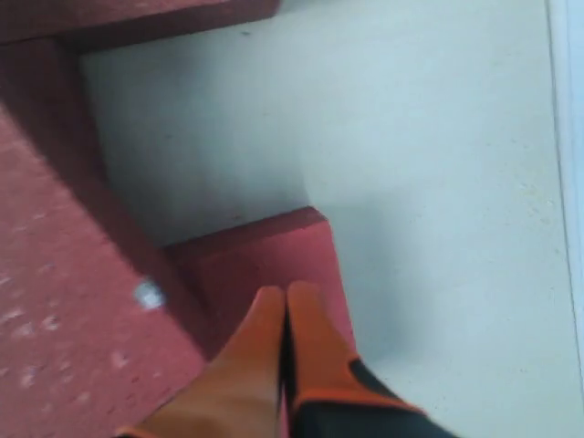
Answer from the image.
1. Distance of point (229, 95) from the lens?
The depth is 26.8 cm.
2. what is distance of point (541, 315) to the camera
Point (541, 315) sits about 31.4 cm away.
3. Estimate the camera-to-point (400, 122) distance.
It's roughly 28.2 cm from the lens.
